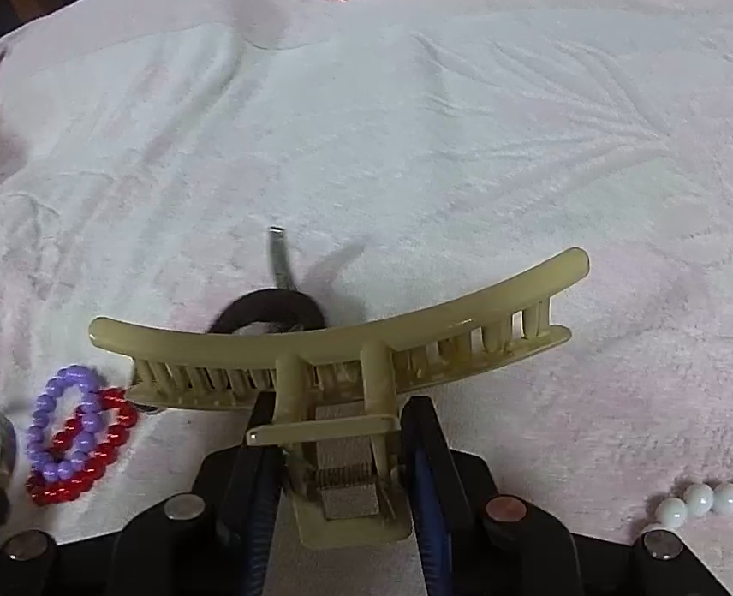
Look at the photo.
**What's the distance to the point at (476, 207) from the camera position (cm)? Roughly is fine. Answer in a sentence.**
The point at (476, 207) sits 21 centimeters from the camera.

**At what distance from the camera does the point at (503, 244) appear (cm)? Roughly is fine. Answer in a sentence.**
The camera sees the point at (503, 244) at a depth of 20 centimeters.

**I want to know how far the point at (476, 207) is from the point at (727, 11). In cm, please. Roughly is fine. Reply in plain English.**
Straight-line distance, the point at (476, 207) to the point at (727, 11): 32 centimeters.

**Let me know the depth of the point at (386, 449). In cm, please. Roughly is fine. Answer in a sentence.**
The z-distance from the camera to the point at (386, 449) is 10 centimeters.

**Is the point at (498, 108) more distant from the camera than 10 centimeters? True or false?**
true

**From the viewpoint of this shot, is the point at (727, 11) under 20 centimeters away? True or false?**
false

**What depth does the camera see the point at (133, 473) at (cm)? Roughly is fine. Answer in a sentence.**
The point at (133, 473) is at a depth of 18 centimeters.

**Are the camera and the point at (276, 337) less than 30 centimeters apart? True or false?**
true

